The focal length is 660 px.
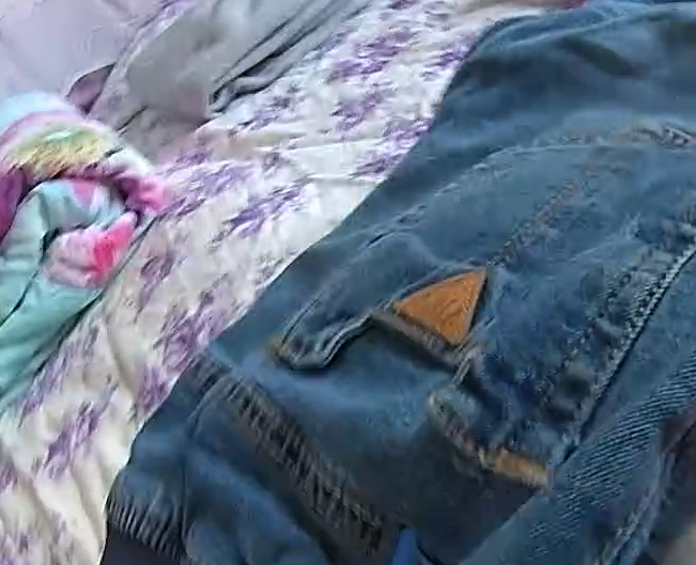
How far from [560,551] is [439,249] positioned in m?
0.093

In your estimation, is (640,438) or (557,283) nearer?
(640,438)

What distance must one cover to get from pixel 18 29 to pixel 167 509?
748mm

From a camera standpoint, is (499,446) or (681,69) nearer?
(499,446)

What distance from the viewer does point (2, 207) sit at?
39.3 cm

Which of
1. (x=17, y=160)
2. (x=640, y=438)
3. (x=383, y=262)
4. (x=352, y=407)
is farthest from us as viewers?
(x=17, y=160)

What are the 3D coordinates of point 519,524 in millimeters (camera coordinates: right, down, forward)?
(32, 46, 116)

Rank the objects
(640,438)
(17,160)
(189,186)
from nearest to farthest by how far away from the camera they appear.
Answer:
1. (640,438)
2. (17,160)
3. (189,186)

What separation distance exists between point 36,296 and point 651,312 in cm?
38.7

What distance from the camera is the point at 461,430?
5.28 inches

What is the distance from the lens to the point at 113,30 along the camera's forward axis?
776 mm

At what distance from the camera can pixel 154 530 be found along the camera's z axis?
17.8 cm

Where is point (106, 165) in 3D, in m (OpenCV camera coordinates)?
(-0.164, -0.081, 0.419)

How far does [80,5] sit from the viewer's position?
2.434 feet

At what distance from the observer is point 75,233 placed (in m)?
0.416

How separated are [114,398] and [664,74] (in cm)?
29.1

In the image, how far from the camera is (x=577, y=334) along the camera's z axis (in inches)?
5.28

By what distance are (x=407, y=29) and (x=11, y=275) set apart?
0.324 meters

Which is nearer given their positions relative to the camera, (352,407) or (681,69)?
(352,407)

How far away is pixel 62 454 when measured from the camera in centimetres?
32.1

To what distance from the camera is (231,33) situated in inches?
21.61

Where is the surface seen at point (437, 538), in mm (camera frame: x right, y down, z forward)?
(18, 54, 130)

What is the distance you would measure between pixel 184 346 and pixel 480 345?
0.197 metres
